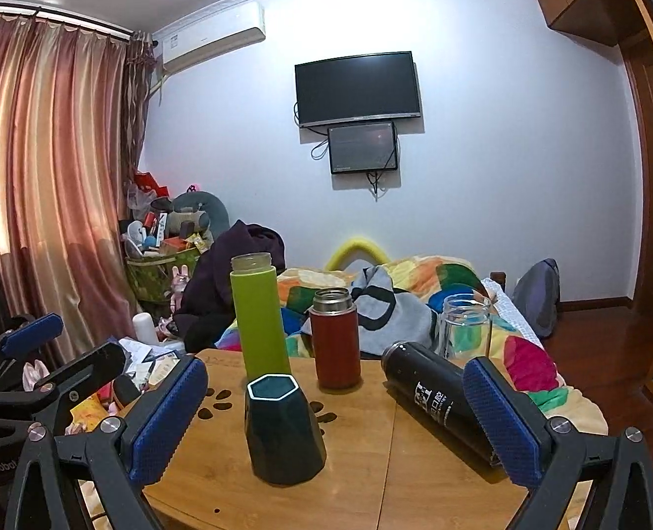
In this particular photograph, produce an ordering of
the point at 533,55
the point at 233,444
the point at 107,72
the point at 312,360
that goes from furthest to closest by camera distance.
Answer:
the point at 107,72 → the point at 533,55 → the point at 312,360 → the point at 233,444

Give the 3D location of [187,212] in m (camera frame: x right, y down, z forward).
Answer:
(-0.974, -0.373, 1.969)

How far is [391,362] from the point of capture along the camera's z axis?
359 millimetres

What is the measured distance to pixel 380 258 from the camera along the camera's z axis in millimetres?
1908

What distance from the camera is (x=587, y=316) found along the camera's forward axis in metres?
1.584

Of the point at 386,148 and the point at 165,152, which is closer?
the point at 386,148

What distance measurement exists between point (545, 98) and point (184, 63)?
2621mm

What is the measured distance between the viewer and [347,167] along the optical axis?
176.8cm

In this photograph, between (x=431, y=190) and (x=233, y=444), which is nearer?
(x=233, y=444)

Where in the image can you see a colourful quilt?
(439, 292)

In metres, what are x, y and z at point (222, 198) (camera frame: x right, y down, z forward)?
(-0.740, -0.481, 2.069)

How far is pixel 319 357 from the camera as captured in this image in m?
0.391

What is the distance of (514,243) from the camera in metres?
1.687

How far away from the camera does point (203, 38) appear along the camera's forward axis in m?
1.649

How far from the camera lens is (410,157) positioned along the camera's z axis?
172.6 cm

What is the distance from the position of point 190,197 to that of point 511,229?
86.01 inches

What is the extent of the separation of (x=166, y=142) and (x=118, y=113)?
49.5 cm

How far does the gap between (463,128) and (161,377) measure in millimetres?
1935
